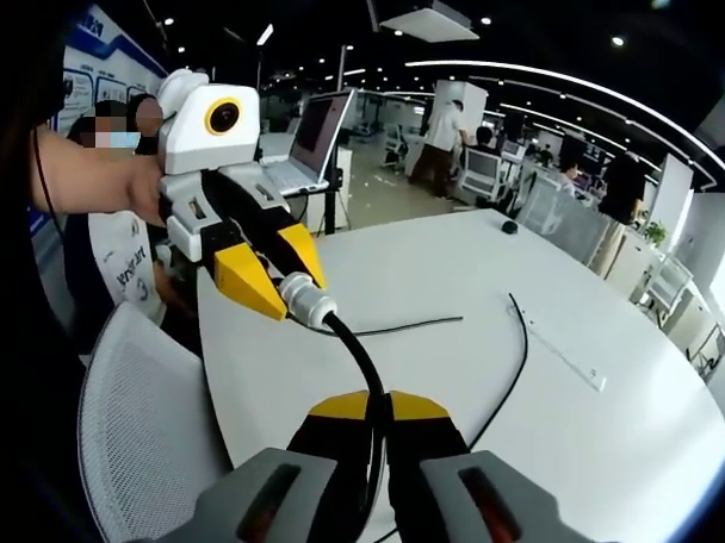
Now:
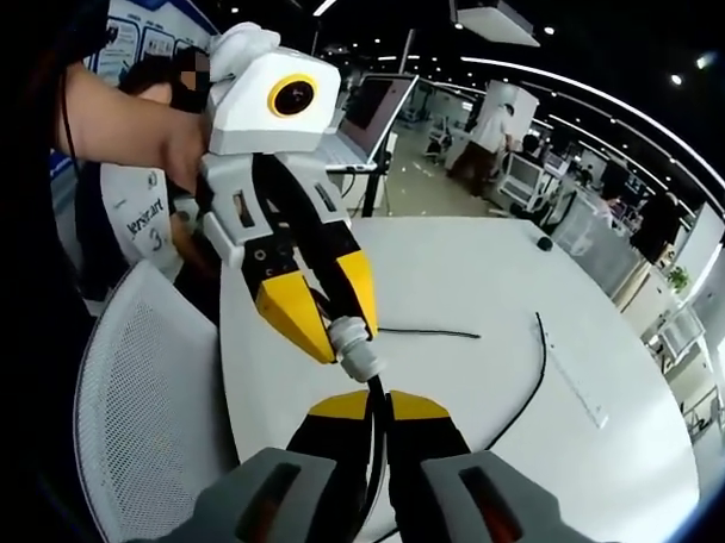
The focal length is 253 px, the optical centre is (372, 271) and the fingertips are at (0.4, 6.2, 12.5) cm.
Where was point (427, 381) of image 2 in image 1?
[415, 376]
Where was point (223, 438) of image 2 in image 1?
[220, 460]
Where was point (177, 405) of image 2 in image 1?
[172, 433]
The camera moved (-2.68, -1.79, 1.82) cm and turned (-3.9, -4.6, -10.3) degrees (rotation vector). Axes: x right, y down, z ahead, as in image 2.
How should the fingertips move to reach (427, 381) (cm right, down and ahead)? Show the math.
Same point in image 1: (415, 376)
Lens distortion: too large to triangulate
Depth ≈ 34.5 cm
Right of the camera ≈ 8.2 cm
Down from the camera ≈ 16.5 cm
Offset = (right, down, depth) − fingertips = (8.2, 16.5, 34.5) − (0.4, 6.2, 12.5) = (7.8, 10.3, 22.0) cm
Between the fingers? no
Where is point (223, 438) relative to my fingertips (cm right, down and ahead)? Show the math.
Same point in image 1: (220, 460)
Lens distortion: too large to triangulate
Depth ≈ 22.9 cm
Right of the camera ≈ -19.0 cm
Down from the camera ≈ 21.5 cm
Offset = (right, down, depth) − fingertips = (-19.0, 21.5, 22.9) − (0.4, 6.2, 12.5) = (-19.4, 15.3, 10.4) cm
Between the fingers? no
